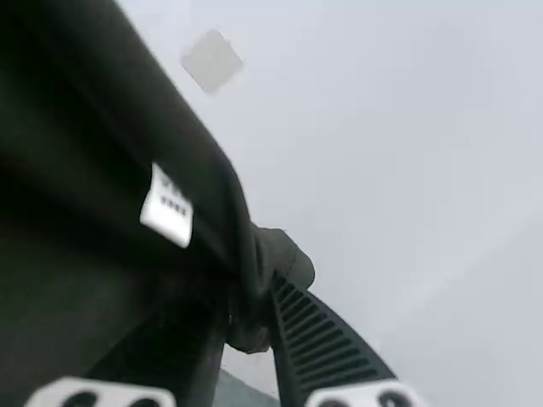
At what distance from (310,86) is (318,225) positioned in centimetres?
21.3

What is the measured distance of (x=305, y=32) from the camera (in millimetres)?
528

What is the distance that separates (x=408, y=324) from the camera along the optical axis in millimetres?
674

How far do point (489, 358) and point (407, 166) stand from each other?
15.01 inches

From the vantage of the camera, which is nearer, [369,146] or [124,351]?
[124,351]

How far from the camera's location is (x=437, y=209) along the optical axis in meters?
0.613

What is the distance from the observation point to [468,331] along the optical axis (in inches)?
26.43

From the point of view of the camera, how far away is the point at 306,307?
0.106 m

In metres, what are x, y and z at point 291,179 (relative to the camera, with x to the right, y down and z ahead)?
(0.018, -0.038, 0.590)

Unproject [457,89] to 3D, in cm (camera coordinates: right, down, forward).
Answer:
(25.9, -16.7, 55.9)

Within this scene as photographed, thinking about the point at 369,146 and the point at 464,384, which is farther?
the point at 464,384

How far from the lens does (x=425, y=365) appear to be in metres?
0.696

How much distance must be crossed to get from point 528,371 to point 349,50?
62.2 cm

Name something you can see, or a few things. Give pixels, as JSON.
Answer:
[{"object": "small white label", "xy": [165, 207]}]

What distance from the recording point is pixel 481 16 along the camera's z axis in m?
0.532

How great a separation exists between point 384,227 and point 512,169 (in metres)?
0.214

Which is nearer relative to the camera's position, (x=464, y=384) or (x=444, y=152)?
(x=444, y=152)

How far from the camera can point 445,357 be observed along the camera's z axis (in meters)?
0.688
